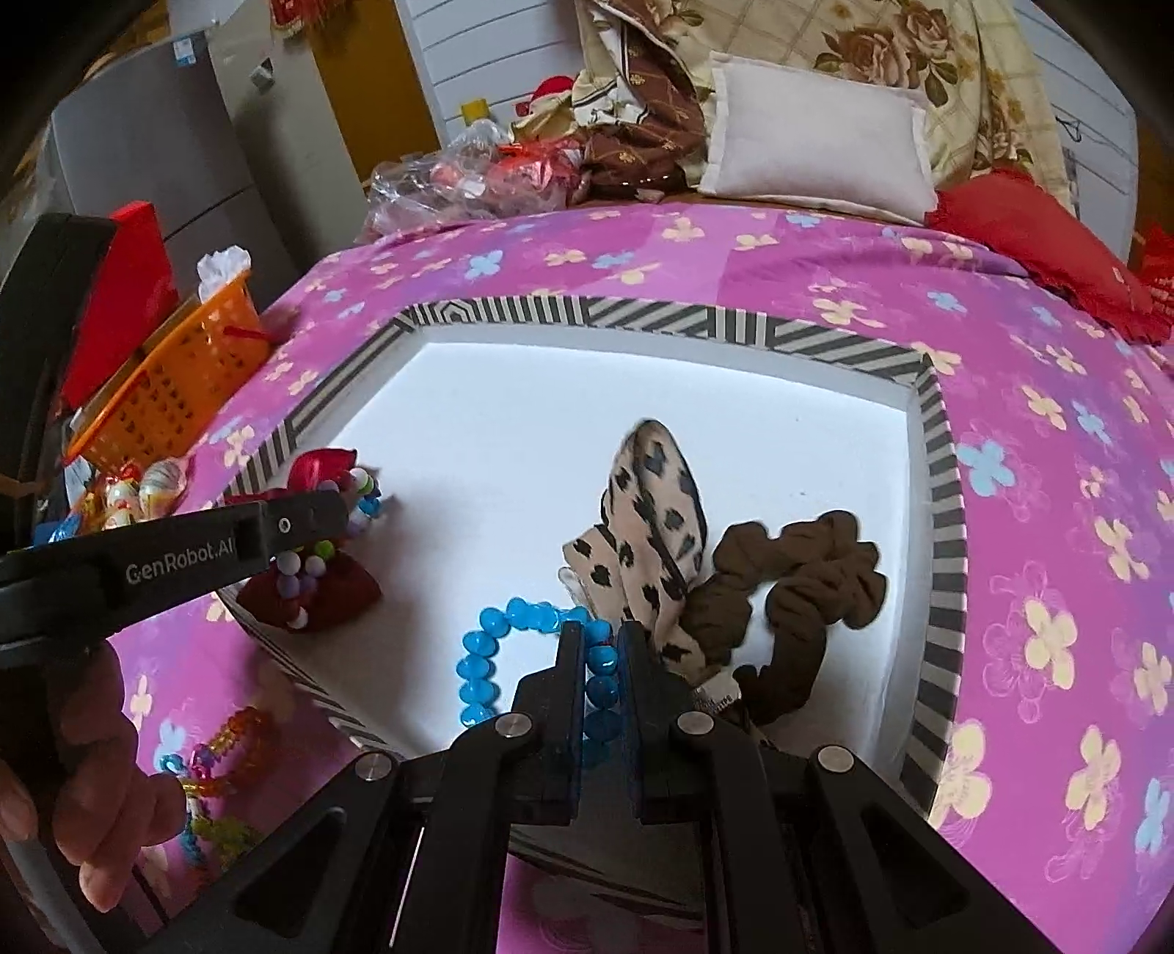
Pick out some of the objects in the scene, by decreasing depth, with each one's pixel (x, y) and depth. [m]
- clear plastic bag: [480, 175]; 0.663 m
- white cardboard tray: [494, 428]; 0.228 m
- brown scrunchie: [825, 576]; 0.131 m
- leopard print hair tie: [643, 558]; 0.119 m
- colorful bead bracelet: [602, 723]; 0.118 m

